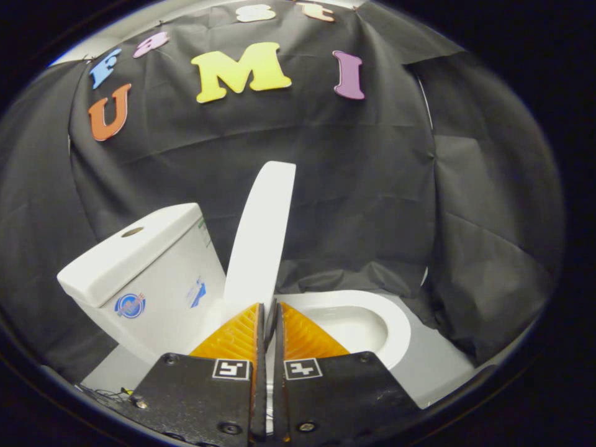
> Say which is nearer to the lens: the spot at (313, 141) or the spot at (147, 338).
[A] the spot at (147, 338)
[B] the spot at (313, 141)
[A] the spot at (147, 338)
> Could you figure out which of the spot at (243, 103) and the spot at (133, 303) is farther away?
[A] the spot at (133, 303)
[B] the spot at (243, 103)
[B] the spot at (243, 103)
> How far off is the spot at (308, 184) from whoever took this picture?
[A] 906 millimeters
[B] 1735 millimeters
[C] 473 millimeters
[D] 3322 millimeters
[A] 906 millimeters
